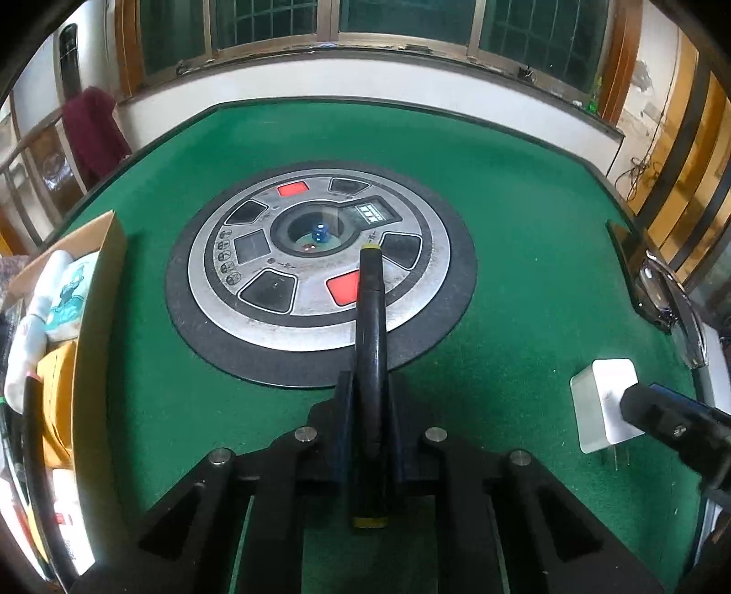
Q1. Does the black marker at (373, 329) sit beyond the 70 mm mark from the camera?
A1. Yes.

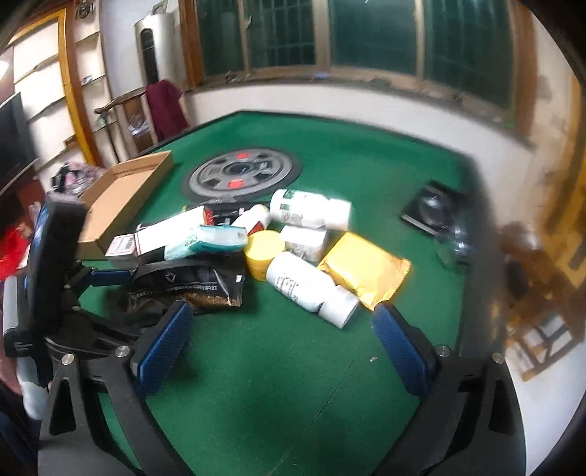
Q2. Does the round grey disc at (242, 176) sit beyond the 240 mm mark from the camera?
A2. Yes.

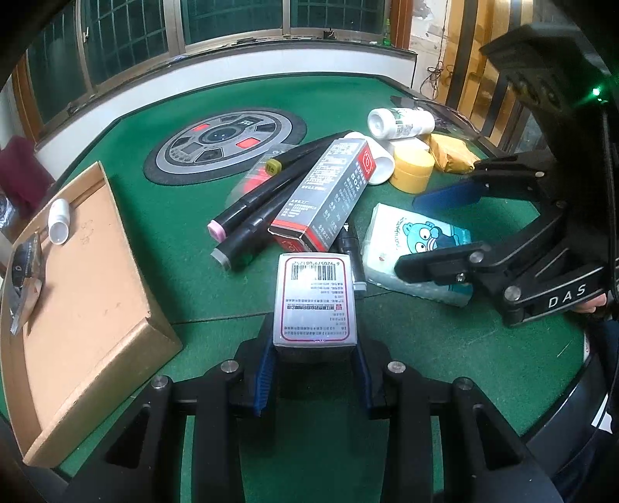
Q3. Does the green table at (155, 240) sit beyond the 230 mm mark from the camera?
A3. No.

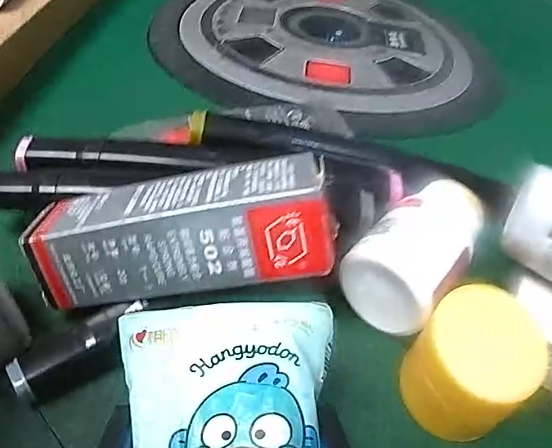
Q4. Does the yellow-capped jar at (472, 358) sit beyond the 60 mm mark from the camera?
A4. Yes.

